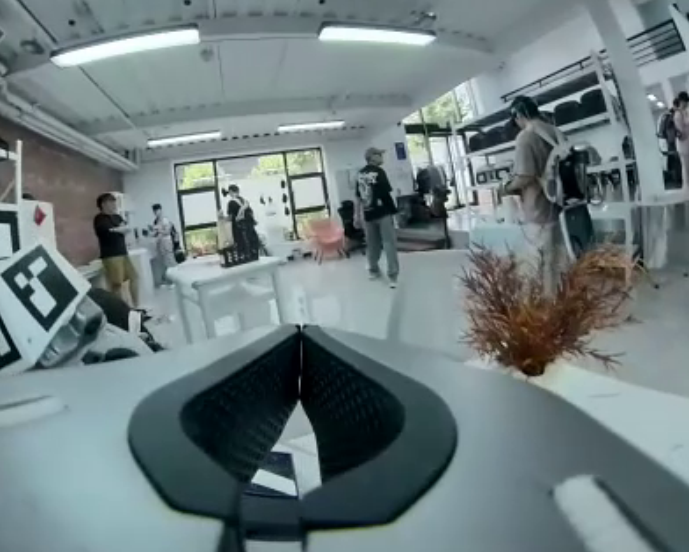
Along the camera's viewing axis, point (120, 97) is 210 centimetres out.
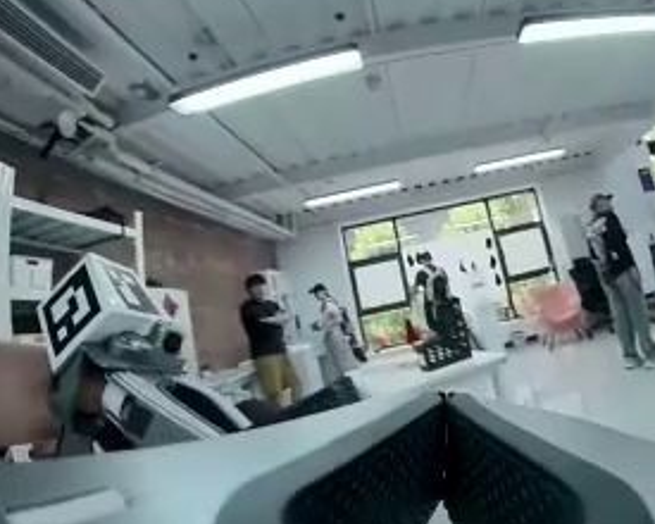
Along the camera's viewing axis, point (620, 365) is 267 centimetres out.
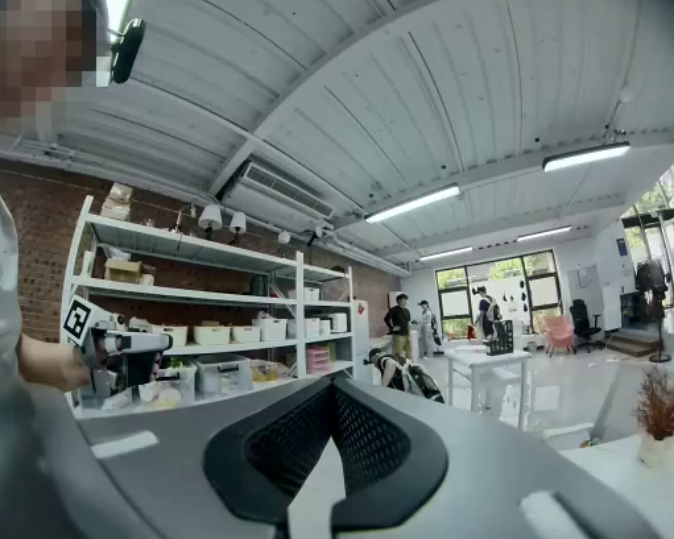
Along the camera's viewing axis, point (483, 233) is 351 centimetres out.
